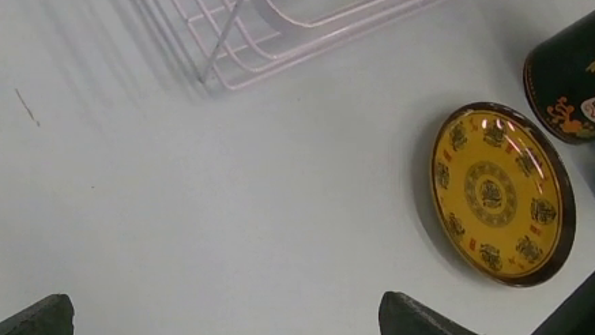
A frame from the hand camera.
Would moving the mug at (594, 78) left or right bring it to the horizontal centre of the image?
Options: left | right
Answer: left
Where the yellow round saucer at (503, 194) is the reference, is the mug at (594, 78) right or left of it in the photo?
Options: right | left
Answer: right
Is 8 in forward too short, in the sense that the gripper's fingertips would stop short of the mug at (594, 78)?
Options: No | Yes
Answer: Yes
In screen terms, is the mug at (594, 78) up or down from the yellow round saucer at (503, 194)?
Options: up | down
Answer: up
